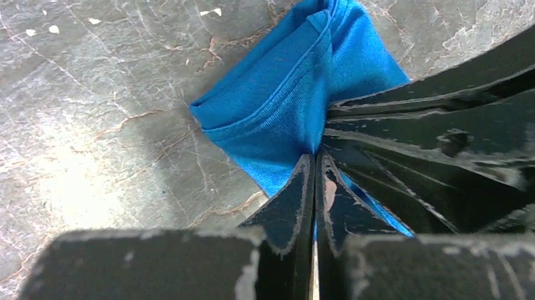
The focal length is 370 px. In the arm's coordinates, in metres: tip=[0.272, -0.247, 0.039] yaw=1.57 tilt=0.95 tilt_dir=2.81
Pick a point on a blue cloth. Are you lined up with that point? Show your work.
Blue cloth: at (321, 61)
Spot straight below the gripper: (291, 156)
Error right in the picture ≈ 0.005 m
Error up in the picture ≈ 0.043 m
Picture right, in the arm's axes = (cos(yaw), sin(yaw)) = (cos(1.57), sin(1.57)) = (0.001, 1.000)
Picture up, in the arm's axes = (-sin(yaw), cos(yaw)) = (-1.000, 0.001)
Move = error right * picture right + error up * picture up = 0.005 * (0.001, 1.000) + 0.043 * (-1.000, 0.001) = (-0.043, 0.005) m
New position = tip + move = (0.272, -0.247) + (-0.043, 0.005) = (0.229, -0.242) m
Distance to move = sqrt((-0.043)^2 + 0.005^2) = 0.043 m
Lined up (within 0.02 m)? 0.043 >= 0.02, so no
